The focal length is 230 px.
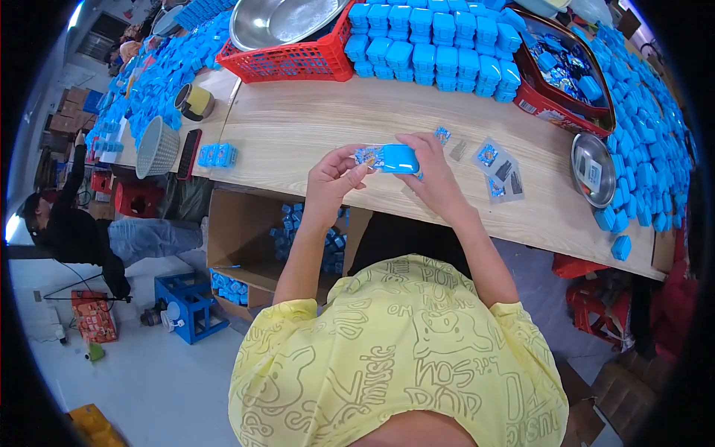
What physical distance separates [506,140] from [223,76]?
33.55 inches

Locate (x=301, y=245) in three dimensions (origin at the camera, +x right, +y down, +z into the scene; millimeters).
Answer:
(-84, 35, 340)

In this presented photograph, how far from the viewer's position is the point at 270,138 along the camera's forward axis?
0.495 meters

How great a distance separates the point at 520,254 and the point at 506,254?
92 millimetres

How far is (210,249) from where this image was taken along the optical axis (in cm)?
84.0

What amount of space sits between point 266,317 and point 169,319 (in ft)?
4.497

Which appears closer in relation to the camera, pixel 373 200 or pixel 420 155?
pixel 420 155

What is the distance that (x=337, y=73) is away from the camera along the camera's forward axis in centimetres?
44.0

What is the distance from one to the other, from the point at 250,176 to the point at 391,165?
358mm

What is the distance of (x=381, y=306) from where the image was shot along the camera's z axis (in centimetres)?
28.6

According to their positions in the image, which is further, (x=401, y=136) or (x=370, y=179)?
(x=370, y=179)

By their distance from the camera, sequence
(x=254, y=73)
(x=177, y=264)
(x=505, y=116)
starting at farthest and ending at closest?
(x=177, y=264), (x=254, y=73), (x=505, y=116)

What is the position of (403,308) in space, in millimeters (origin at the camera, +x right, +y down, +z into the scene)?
(62, 114, 286)

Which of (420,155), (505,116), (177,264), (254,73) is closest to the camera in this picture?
(420,155)

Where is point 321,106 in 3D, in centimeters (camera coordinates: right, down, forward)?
(-8.1, -26.6, 47.5)

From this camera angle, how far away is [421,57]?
0.332 metres

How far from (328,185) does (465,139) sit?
290mm

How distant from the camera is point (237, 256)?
1011 mm

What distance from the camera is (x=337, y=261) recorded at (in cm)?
112.7

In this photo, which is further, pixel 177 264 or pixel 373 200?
pixel 177 264

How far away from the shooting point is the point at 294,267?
356mm

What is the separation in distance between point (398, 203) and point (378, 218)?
0.410ft

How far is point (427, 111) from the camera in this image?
415 millimetres
